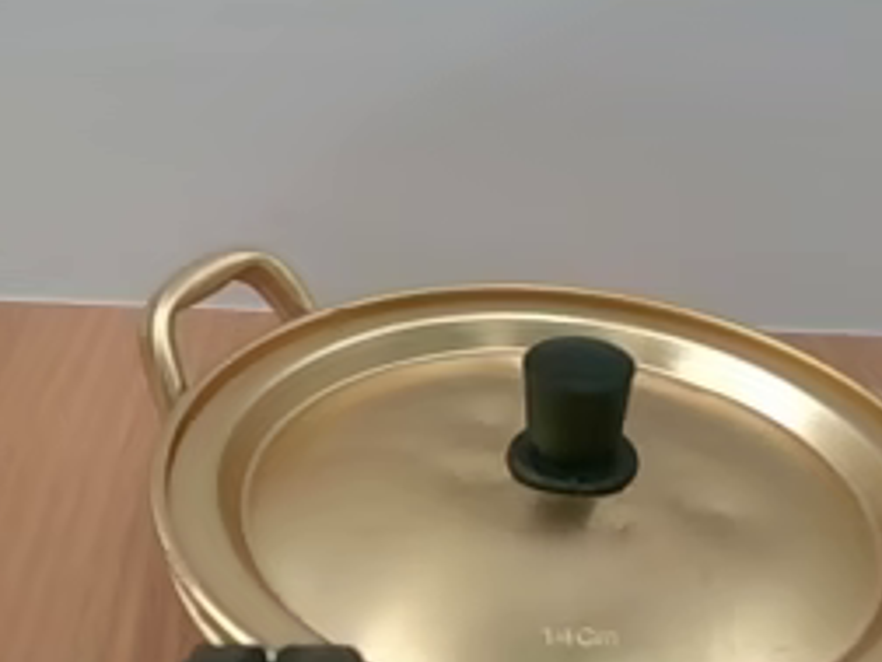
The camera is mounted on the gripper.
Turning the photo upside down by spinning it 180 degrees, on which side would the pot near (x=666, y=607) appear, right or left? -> left
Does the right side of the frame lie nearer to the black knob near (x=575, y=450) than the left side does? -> yes
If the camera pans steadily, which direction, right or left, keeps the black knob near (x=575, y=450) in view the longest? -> right
